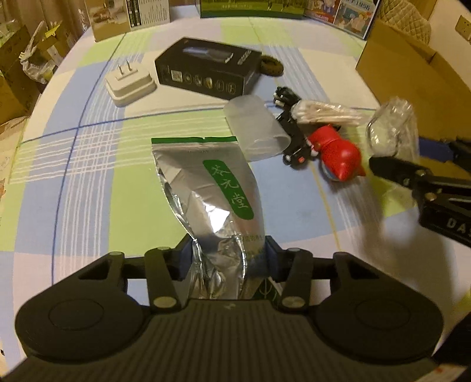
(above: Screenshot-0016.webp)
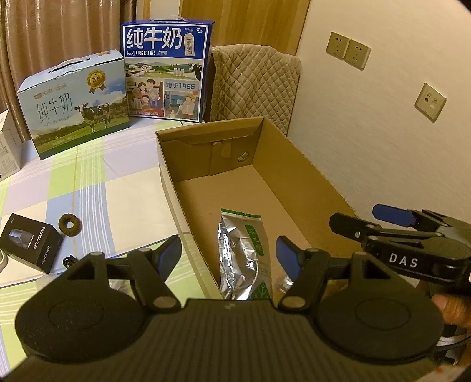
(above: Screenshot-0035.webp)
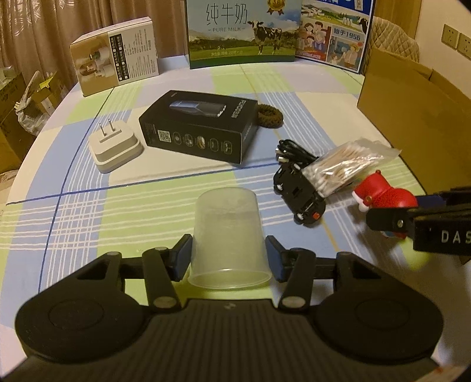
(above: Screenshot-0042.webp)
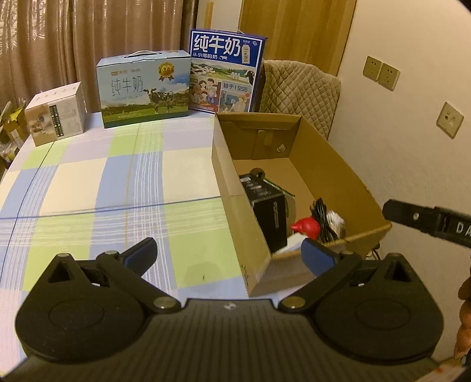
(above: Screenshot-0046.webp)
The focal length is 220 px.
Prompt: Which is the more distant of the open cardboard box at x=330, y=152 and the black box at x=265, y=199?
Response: the open cardboard box

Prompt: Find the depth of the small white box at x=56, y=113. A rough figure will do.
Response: 46 centimeters

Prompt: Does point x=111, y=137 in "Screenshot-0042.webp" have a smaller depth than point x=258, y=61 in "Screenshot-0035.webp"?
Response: yes

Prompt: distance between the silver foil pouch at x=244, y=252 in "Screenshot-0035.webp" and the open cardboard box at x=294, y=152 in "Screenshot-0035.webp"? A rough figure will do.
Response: 18 centimeters

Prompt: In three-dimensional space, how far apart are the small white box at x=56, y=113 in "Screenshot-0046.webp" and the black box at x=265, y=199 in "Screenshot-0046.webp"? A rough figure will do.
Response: 62 centimeters

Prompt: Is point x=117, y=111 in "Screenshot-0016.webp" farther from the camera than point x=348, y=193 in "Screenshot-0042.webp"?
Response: yes

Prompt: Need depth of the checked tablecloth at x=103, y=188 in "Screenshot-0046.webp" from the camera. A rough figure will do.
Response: 42 centimeters

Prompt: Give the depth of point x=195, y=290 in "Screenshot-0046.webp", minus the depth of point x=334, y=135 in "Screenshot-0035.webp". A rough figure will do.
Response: -46 centimeters

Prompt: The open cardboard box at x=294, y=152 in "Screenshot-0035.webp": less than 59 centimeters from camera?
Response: yes

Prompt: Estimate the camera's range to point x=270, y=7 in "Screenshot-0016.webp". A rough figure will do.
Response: 40 centimeters

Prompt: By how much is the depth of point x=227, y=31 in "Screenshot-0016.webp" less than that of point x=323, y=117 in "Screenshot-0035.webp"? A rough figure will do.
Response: 41 centimeters

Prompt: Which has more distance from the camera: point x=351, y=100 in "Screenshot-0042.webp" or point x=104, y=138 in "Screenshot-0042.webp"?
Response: point x=351, y=100 in "Screenshot-0042.webp"

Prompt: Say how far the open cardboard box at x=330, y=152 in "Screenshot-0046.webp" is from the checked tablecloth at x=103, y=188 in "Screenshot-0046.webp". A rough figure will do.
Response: 48 centimeters

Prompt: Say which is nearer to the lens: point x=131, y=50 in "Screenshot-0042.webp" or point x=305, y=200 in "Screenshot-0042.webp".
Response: point x=305, y=200 in "Screenshot-0042.webp"

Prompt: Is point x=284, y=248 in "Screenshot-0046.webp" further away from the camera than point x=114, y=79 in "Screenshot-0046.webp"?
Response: no

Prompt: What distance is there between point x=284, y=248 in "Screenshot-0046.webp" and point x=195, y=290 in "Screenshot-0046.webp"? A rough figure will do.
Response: 14 centimeters

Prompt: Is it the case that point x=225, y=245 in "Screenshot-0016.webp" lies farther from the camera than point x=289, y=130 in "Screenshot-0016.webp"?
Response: no

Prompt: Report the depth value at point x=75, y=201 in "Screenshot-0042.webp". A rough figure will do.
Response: 21 centimeters

